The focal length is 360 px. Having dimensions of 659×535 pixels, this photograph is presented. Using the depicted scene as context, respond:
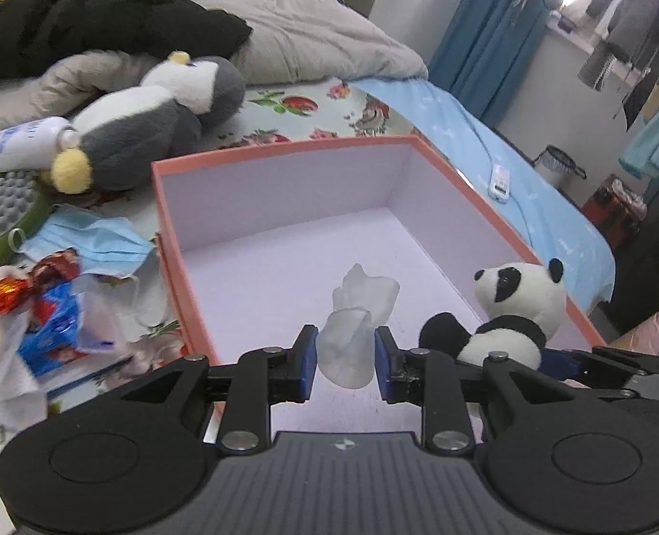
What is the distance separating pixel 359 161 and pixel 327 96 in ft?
1.19

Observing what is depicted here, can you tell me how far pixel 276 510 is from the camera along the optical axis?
4.5 cm

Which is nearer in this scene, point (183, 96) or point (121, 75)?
point (183, 96)

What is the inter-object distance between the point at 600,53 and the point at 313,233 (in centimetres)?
158.7

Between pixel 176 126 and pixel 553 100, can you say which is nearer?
pixel 176 126

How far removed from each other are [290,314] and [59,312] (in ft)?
0.71

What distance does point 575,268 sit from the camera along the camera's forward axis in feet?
1.73

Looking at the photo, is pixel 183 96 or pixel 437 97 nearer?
pixel 183 96

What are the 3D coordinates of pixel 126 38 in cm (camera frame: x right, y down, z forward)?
(-32.6, -35.2, 40.8)

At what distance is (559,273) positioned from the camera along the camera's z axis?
0.19 metres

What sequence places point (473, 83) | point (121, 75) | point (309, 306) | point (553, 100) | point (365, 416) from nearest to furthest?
point (365, 416) → point (309, 306) → point (121, 75) → point (553, 100) → point (473, 83)

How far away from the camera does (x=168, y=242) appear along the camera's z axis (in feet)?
0.80

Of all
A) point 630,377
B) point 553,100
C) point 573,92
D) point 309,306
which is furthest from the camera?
point 553,100

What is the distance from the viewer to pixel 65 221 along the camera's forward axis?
328 mm

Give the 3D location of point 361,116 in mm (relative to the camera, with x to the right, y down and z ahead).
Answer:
(59, -284, 630)

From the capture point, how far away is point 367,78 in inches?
31.39

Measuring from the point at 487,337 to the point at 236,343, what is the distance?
0.22m

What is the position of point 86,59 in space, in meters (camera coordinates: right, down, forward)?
(-0.392, -0.320, 0.393)

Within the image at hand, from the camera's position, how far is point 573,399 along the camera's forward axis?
0.06 meters

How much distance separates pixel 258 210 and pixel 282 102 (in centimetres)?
34.8

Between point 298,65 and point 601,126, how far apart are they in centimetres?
197.6

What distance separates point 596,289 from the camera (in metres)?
0.57

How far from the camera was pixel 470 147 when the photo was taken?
2.326 feet
